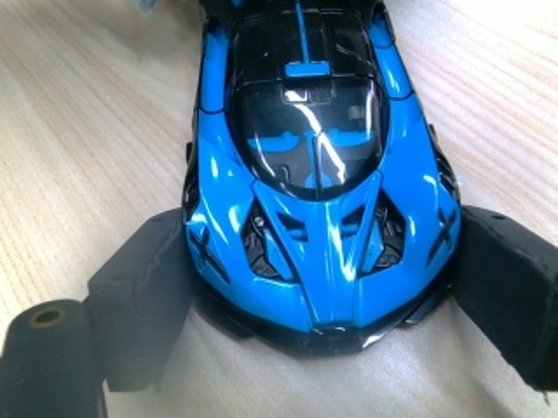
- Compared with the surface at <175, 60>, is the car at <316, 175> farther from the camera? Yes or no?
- no
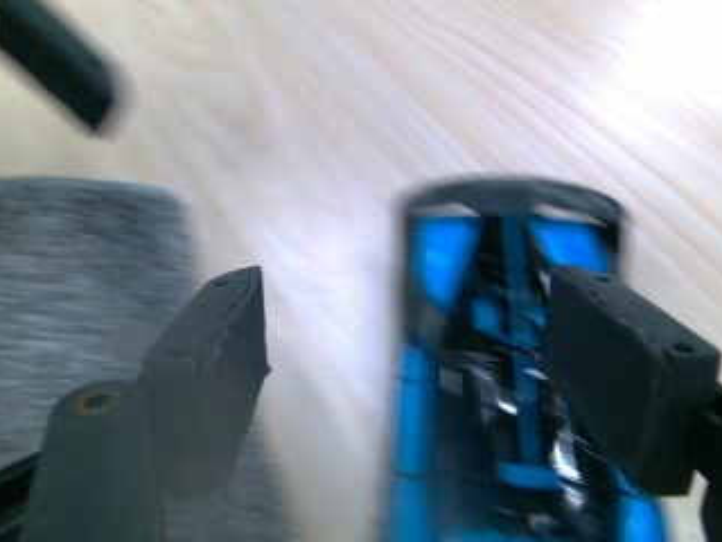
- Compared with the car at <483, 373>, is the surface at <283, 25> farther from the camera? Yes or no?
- yes
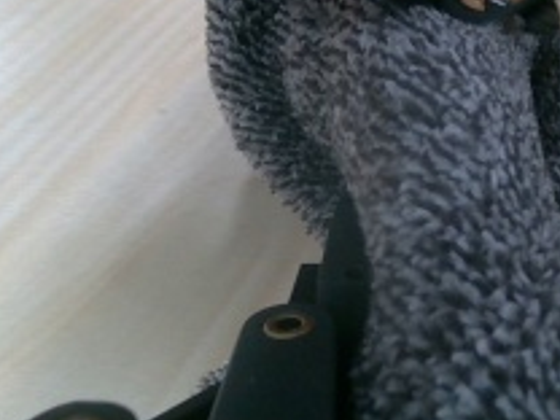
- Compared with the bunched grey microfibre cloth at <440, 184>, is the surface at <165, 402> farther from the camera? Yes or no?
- yes
